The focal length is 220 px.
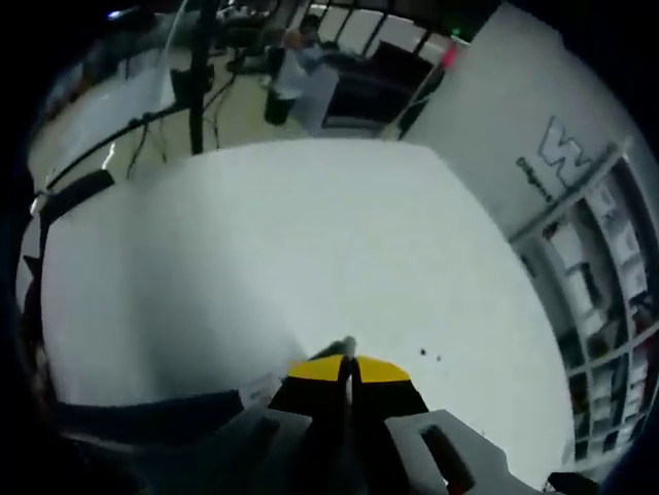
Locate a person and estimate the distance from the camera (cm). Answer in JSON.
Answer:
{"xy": [293, 72], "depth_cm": 151.8}

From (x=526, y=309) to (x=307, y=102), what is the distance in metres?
2.179

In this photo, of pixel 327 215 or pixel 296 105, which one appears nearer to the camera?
pixel 327 215

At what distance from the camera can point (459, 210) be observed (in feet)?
1.771

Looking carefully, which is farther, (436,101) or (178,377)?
(436,101)

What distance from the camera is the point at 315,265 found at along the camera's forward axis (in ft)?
0.953

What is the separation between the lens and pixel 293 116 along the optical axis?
185.1cm

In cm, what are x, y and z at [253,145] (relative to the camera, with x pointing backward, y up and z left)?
(-37.1, 22.0, 17.5)

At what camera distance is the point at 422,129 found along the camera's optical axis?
2073 millimetres

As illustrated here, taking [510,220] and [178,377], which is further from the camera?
[510,220]

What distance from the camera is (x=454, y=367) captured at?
28.4 cm

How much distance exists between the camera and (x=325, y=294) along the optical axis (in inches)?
10.80

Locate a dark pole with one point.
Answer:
(201,72)

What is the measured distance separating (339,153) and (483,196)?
7.137 ft

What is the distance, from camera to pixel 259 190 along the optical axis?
1.050ft

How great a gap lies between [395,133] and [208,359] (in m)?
2.615

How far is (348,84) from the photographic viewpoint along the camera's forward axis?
1.445m

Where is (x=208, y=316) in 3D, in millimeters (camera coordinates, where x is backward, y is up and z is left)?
(-206, -66, 149)

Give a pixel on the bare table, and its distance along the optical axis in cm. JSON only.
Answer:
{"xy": [288, 248], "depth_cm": 28.8}

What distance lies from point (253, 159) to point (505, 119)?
2376 mm
